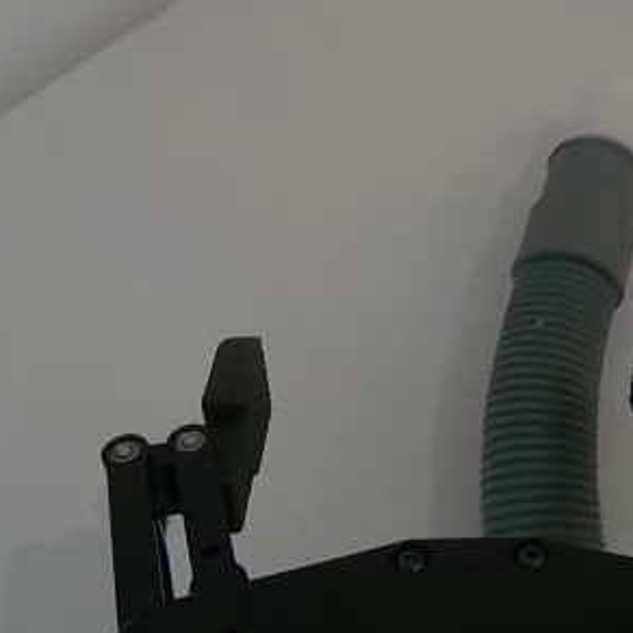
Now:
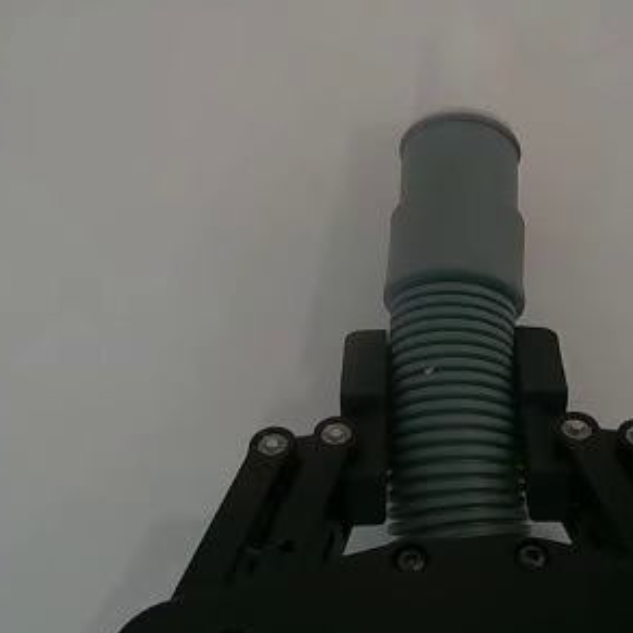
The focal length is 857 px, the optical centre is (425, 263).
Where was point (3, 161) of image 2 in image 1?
[249, 105]
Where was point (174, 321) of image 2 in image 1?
[364, 247]
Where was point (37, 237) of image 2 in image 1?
[268, 166]
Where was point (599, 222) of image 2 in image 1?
out of view
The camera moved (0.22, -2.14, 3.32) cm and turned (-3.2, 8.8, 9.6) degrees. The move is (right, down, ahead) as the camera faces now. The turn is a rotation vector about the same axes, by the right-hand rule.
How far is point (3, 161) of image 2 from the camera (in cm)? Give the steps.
In image 1: (249, 105)
Lens distortion: small
Corrected for the turn = (249, 105) rotated by (3.2, -8.8, -9.6) degrees = (74, 91)
Shift in x = 74 - 3 = 71 px
Pixels from centre = 74 - 425 = -351 px
Depth = (focal length * move right - pixels from centre * move ahead) / shift = (857 * 0.22 - (-351) * 3.32) / 71 = (188.54 - (-1165.32)) / 71 = 1353.86 / 71 = 19.1 cm
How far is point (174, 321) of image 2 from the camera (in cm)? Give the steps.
In image 1: (364, 247)
Lens distortion: small
Corrected for the turn = (364, 247) rotated by (3.2, -8.8, -9.6) degrees = (224, 220)
Shift in y = 220 - 321 = -101 px
Pixels from centre = 220 - 263 = -43 px
Depth = (focal length * move down - pixels from centre * move ahead) / shift = (857 * (-2.14) - (-43) * 3.32) / (-101) = (-1833.98 - (-142.76)) / (-101) = -1691.22 / (-101) = 16.7 cm
